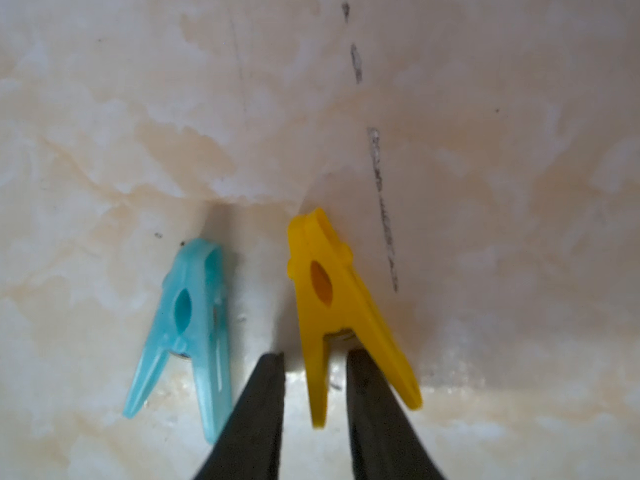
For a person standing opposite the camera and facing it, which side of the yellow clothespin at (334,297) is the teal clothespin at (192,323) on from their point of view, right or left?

right

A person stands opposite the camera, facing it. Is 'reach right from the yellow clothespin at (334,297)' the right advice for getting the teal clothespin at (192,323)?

yes

